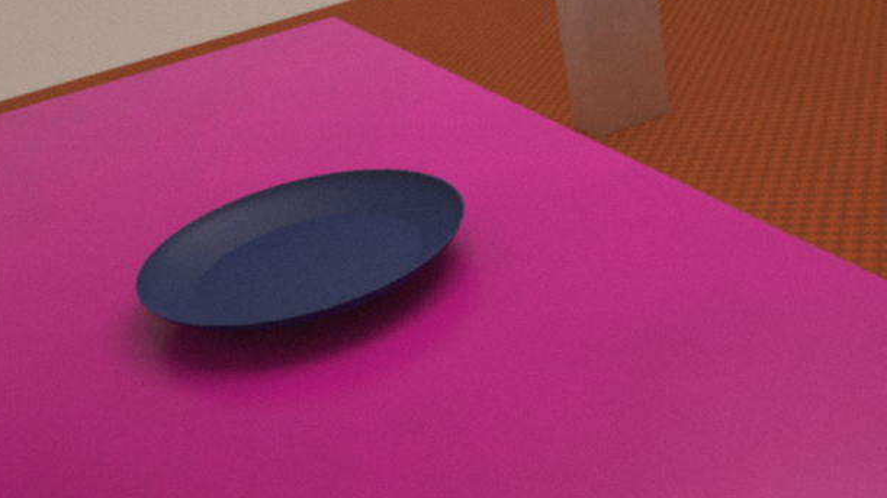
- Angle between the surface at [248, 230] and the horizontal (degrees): 26
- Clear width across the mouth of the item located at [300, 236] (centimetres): 14
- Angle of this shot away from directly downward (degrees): 65
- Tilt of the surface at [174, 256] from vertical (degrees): 54
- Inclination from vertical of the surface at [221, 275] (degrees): 90
